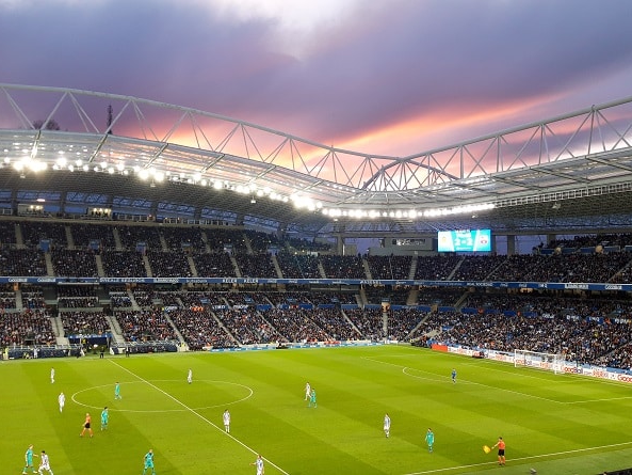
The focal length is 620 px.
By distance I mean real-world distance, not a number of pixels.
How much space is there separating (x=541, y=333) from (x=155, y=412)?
42.1m

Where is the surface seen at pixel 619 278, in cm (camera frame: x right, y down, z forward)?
(2931, 391, 6047)

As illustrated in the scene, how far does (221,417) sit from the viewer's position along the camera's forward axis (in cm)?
3184

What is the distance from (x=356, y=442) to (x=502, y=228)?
185 ft

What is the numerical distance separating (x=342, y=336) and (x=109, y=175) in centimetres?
3136

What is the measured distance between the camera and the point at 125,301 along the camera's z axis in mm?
68796

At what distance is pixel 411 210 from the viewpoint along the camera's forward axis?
218ft

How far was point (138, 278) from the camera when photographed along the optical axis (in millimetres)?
69267

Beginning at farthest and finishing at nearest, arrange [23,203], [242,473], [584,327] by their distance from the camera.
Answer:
[23,203], [584,327], [242,473]

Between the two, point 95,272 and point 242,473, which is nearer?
point 242,473

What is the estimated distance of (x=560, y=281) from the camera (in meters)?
65.5

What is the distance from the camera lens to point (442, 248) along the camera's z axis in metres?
79.1

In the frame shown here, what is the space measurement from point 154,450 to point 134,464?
6.29 ft

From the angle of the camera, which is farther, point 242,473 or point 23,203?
point 23,203

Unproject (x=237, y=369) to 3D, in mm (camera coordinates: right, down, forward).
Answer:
(-6243, 10452, 48764)

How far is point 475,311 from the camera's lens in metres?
76.0

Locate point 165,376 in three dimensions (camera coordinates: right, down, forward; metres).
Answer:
(-10.98, 10.12, 44.93)

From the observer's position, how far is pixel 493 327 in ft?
221

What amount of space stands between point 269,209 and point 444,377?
37.7 metres

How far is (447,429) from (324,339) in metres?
38.9

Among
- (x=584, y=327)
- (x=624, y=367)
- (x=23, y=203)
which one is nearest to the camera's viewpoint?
(x=624, y=367)

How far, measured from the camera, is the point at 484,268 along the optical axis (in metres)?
78.6
